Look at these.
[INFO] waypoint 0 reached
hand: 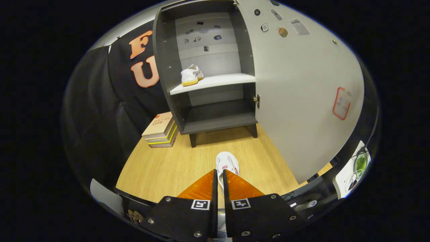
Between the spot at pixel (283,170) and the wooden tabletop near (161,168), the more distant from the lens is the wooden tabletop near (161,168).
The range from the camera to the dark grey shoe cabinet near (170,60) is 356 mm.
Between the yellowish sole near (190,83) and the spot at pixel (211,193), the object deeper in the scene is the yellowish sole near (190,83).
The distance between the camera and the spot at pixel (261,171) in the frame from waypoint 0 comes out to 364 mm.
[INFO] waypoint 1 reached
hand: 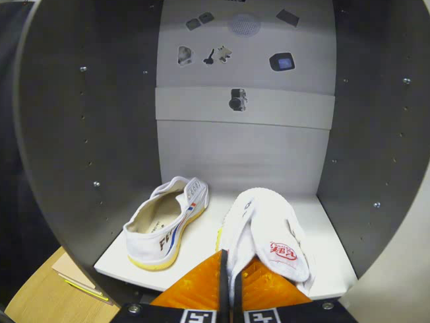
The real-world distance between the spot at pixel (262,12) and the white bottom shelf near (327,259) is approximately 502 mm.
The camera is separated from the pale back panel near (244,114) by 391 mm.
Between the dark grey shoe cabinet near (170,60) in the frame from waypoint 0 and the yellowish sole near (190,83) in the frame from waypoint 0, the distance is 169 mm.
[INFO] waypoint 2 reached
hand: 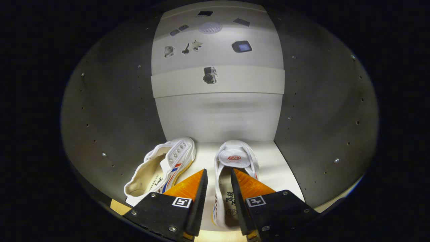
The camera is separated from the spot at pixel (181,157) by 190 mm.
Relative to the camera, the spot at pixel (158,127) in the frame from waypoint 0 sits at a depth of 549 mm.
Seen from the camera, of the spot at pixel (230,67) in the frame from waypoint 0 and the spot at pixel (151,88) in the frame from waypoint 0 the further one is the spot at pixel (151,88) in the frame from waypoint 0.
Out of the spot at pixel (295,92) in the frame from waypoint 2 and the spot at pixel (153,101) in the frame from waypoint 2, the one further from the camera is the spot at pixel (153,101) in the frame from waypoint 2.
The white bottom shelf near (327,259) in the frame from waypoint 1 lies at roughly 240 mm from the camera.
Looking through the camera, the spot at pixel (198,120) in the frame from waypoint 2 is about 288 mm away.
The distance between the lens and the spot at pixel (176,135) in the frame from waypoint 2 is 319 mm.
